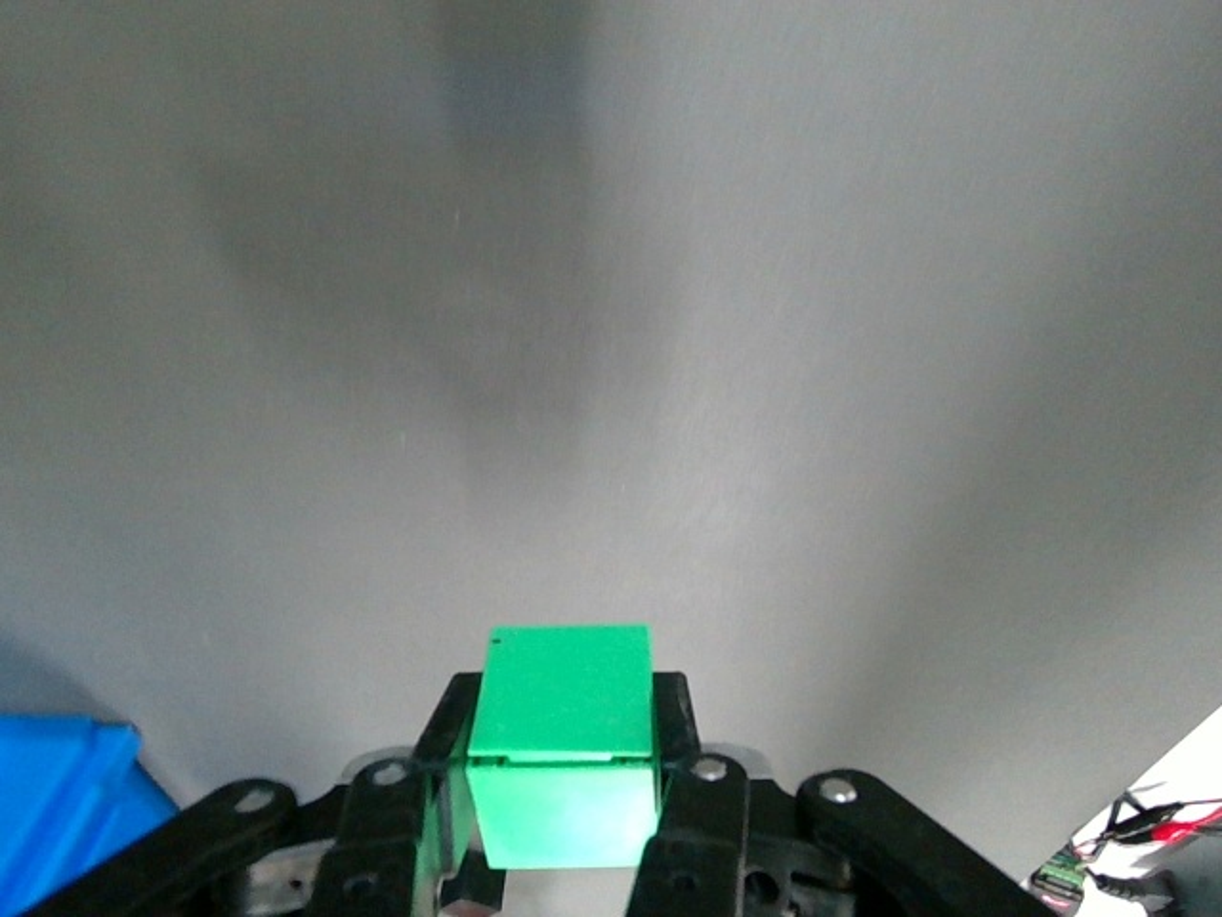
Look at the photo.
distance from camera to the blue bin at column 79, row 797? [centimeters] 40.5
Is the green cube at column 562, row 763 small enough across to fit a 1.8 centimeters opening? No.
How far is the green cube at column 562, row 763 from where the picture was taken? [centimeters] 13.2
